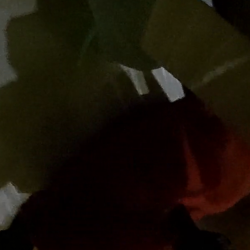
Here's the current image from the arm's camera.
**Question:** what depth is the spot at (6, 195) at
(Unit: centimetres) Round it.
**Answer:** About 12cm from the camera.

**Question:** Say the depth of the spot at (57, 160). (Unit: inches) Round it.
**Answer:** I'd say 5in.

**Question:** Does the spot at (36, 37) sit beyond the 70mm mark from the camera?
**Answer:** yes

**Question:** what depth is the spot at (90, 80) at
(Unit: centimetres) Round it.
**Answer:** Depth: 13cm.

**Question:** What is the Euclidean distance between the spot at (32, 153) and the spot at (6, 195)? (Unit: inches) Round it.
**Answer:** It comes to 1in.

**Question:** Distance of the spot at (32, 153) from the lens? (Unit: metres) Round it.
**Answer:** 0.12m or so.

